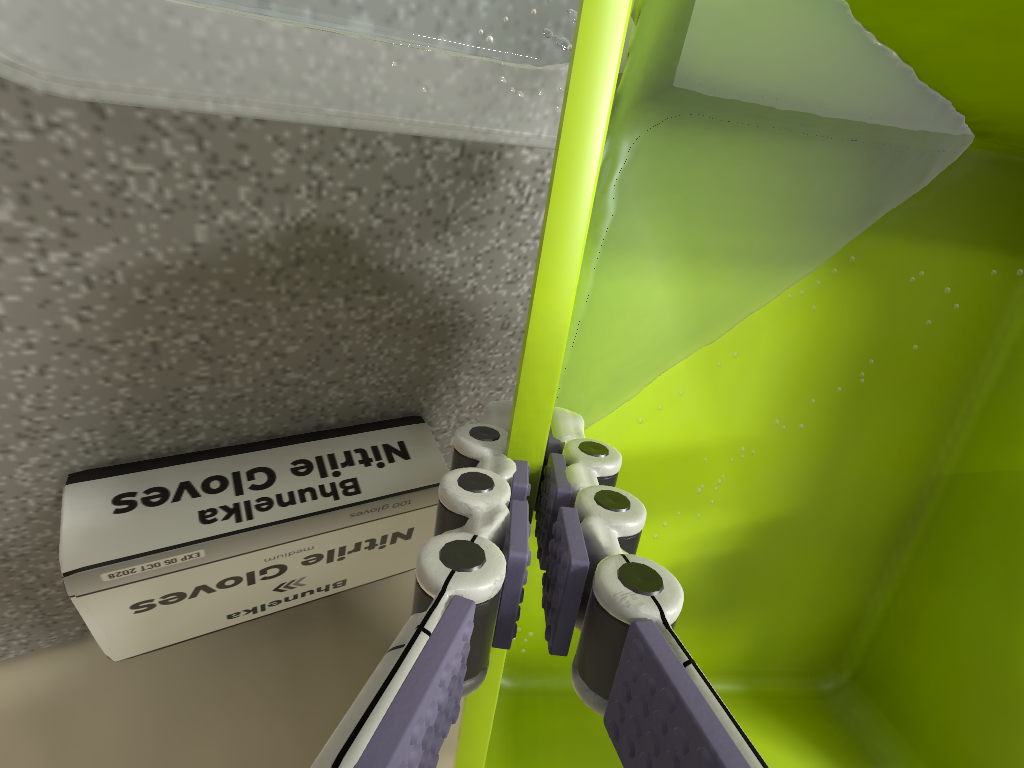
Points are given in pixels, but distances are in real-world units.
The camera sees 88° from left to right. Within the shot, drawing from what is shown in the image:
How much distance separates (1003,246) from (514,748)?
0.289 meters

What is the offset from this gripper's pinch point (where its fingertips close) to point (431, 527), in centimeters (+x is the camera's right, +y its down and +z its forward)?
(-6.5, 8.4, 24.9)

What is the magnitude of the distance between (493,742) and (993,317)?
0.907 ft

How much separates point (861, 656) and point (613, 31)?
1.043 feet

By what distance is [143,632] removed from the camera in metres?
0.328

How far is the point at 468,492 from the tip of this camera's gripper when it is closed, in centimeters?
4.3

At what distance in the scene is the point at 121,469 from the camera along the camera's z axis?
30.8 centimetres

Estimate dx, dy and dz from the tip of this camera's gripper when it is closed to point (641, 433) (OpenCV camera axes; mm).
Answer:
(48, -2, 73)

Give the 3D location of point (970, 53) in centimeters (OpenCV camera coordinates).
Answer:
(11.8, -8.5, 13.8)

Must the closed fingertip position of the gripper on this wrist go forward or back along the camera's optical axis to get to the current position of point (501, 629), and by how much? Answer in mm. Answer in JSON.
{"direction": "back", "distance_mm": 50}

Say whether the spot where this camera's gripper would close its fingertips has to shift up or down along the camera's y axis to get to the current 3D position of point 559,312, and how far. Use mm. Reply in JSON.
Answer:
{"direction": "up", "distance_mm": 38}

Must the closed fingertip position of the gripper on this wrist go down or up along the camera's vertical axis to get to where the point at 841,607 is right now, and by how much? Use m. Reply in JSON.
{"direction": "down", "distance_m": 0.090}

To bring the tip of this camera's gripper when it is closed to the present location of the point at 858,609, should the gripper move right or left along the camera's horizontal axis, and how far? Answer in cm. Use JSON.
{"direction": "right", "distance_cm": 17.1}

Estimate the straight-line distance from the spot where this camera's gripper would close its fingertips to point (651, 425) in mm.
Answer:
90

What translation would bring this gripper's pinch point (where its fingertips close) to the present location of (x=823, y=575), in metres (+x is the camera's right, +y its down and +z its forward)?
(0.147, 0.071, 0.113)

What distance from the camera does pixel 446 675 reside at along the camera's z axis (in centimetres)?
7.0

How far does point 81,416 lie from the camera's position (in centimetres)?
27.8

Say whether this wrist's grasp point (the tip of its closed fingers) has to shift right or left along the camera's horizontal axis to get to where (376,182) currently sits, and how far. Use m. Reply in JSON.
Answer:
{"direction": "left", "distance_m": 0.070}

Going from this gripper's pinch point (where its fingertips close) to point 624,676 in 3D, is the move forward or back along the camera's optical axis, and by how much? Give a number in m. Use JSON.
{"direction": "back", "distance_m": 0.065}

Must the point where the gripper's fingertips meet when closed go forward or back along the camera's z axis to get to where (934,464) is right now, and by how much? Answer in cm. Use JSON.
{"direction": "forward", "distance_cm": 9.6}
